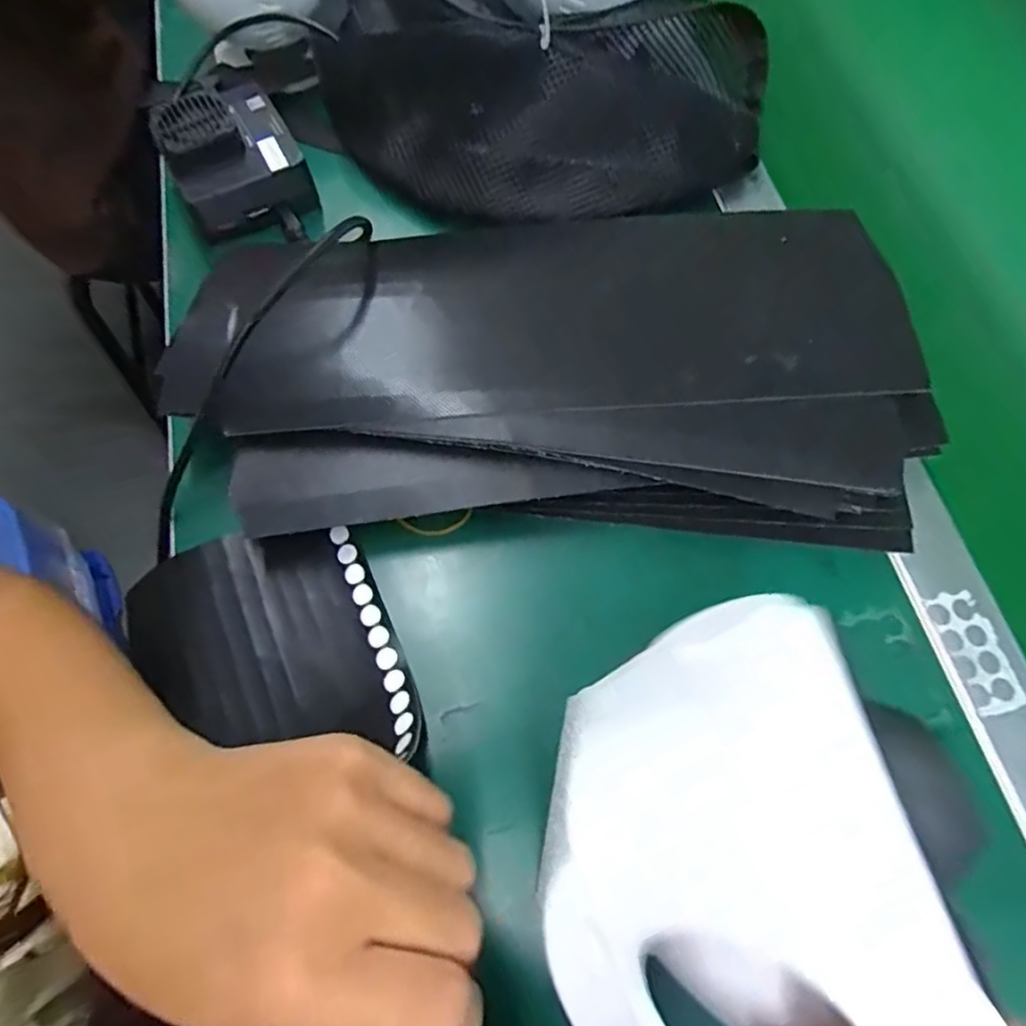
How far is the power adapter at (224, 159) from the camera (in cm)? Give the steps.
Endpoints: (212, 76), (292, 240)
Real span ≈ 11.1 cm
Span in pixels = √((292 - 212)² + (240 - 76)²) = 182 px
Focal length ≈ 610 px
Distance = focal length · real span / span in pixels = 610 · 11.1 / 182 = 37.2 cm
